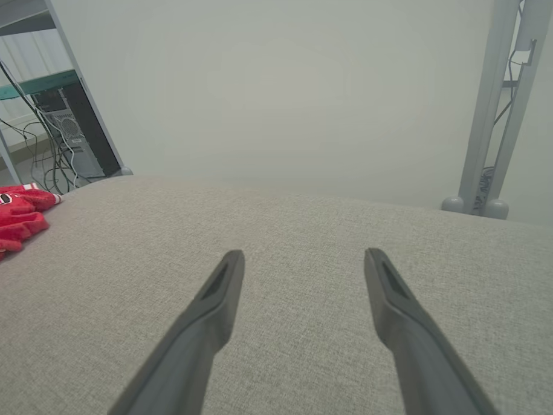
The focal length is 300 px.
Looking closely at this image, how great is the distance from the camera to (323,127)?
2.058 ft

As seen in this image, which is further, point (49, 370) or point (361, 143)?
point (361, 143)

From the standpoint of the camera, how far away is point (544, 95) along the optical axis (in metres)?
0.424

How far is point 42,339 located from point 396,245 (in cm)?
30.5

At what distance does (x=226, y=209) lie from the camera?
1.273 ft

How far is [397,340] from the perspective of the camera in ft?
0.238

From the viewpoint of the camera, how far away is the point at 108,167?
167.2 cm

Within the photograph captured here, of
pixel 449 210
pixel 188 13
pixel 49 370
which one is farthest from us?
pixel 188 13

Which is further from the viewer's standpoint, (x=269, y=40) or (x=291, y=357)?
(x=269, y=40)

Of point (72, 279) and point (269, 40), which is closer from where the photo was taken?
point (72, 279)

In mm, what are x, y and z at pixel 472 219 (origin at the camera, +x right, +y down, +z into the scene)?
(206, 12, 298)

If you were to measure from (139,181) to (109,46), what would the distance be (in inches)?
18.40

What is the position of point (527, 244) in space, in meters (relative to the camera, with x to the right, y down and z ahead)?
(0.226, 0.033, 0.247)

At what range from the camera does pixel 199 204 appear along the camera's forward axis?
1.350 ft

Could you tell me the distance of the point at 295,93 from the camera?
0.624m

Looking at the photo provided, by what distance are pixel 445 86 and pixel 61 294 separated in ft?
1.935

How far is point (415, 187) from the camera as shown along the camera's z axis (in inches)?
23.36

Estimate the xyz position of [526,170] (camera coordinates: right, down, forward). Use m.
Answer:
(0.430, -0.065, 0.481)

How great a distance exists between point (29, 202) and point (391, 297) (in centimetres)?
53.8

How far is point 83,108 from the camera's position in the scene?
150.3 cm

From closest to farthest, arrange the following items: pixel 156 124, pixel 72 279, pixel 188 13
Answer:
pixel 72 279 < pixel 188 13 < pixel 156 124

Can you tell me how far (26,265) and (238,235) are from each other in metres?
0.239

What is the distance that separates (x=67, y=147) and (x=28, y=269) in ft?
4.802
